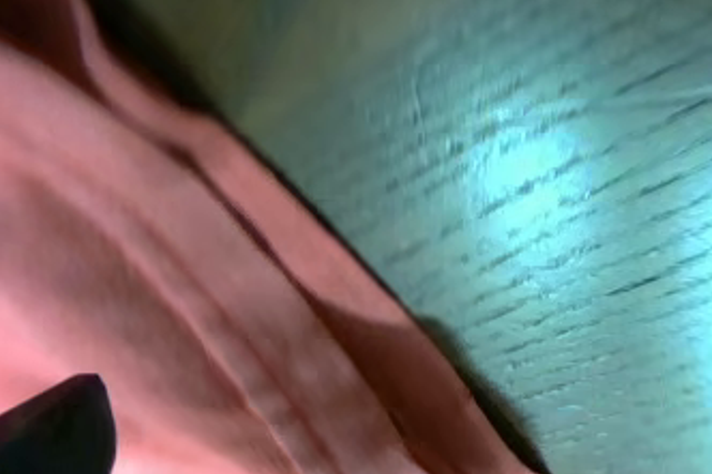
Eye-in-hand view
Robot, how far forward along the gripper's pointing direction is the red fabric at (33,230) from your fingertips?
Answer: 4.1 centimetres
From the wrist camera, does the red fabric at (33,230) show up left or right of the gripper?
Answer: left
